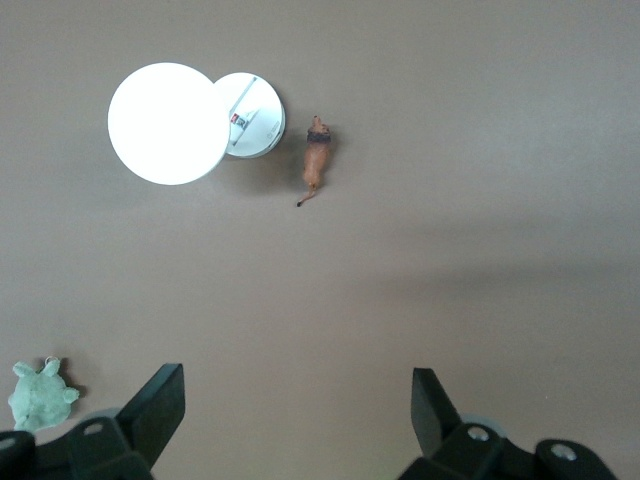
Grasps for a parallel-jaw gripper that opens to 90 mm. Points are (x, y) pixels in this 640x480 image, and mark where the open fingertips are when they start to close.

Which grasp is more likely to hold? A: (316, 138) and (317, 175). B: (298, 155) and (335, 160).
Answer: B

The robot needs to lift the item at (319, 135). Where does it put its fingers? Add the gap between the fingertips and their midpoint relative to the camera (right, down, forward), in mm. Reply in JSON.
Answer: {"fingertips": [[298, 153], [334, 159]], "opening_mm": 53, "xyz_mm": [-9, -126, 559]}

